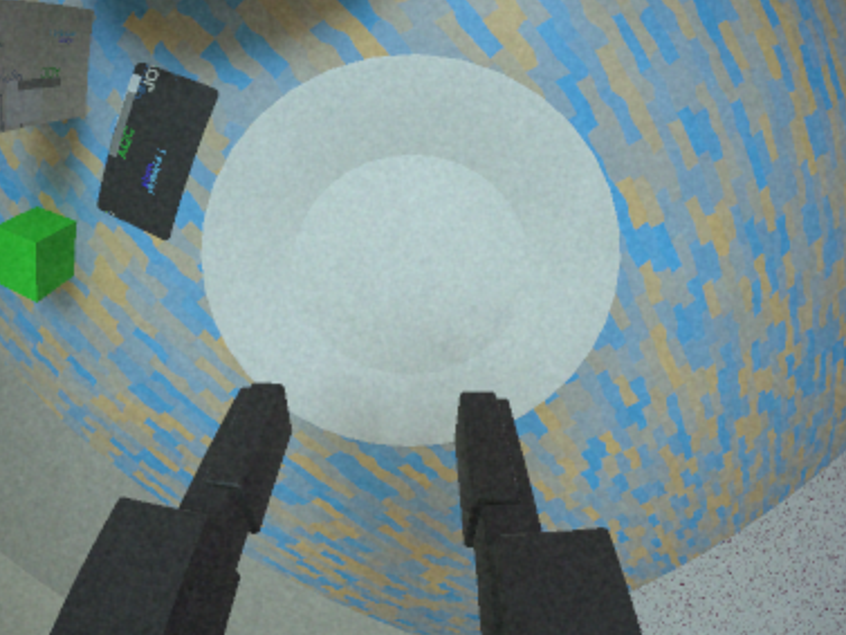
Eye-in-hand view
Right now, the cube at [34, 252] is 21 centimeters from the gripper tips.
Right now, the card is 18 centimeters from the gripper tips.
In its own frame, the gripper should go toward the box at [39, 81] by 16 centimeters to the left and 12 centimeters up.
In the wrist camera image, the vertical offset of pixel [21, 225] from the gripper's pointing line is 5 centimeters up.
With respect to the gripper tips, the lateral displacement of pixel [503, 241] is 5 centimeters to the right.
